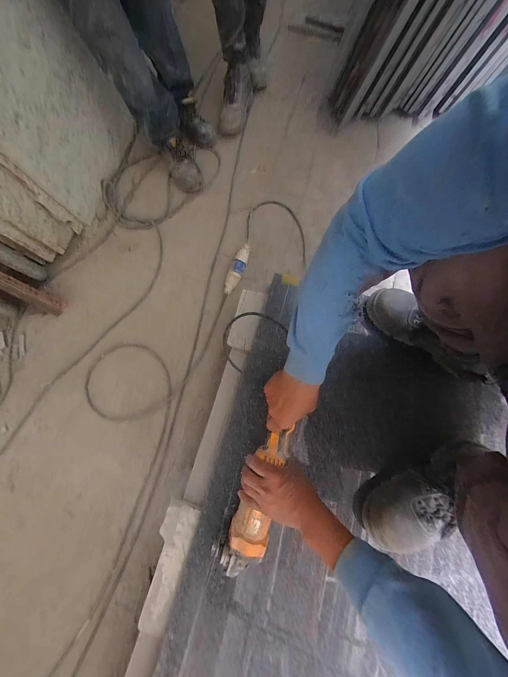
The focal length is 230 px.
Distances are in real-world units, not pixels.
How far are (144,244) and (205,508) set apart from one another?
894 millimetres

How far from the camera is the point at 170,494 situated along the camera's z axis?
658 mm

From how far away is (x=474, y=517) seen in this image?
226 mm

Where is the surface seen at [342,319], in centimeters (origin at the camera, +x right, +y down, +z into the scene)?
(12.1, -2.6, 31.1)

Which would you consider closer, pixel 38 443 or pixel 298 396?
pixel 298 396

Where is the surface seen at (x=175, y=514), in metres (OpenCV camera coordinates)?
(-0.177, 0.397, 0.514)

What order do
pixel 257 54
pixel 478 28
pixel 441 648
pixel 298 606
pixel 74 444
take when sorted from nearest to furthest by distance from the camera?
pixel 441 648 < pixel 298 606 < pixel 74 444 < pixel 478 28 < pixel 257 54

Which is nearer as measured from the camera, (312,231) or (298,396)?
(298,396)

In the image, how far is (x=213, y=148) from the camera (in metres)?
0.97

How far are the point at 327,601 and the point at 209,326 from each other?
727 mm

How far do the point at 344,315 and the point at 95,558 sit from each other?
3.016 ft

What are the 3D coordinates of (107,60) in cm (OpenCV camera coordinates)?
(-45.9, -87.0, 71.5)

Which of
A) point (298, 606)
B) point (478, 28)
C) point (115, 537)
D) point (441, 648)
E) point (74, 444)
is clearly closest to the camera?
point (441, 648)

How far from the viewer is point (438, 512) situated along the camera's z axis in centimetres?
41.8

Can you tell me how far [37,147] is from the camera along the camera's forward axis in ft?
2.36

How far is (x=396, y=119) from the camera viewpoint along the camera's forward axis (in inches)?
42.10

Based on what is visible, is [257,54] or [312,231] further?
[257,54]

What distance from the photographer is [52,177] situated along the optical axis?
774 millimetres

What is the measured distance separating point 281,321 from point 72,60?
104.7cm

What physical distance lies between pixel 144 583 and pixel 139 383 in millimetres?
545

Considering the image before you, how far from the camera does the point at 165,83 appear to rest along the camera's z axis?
0.87 meters

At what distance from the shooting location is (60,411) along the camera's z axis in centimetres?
74.7

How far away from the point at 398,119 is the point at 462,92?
0.22 m
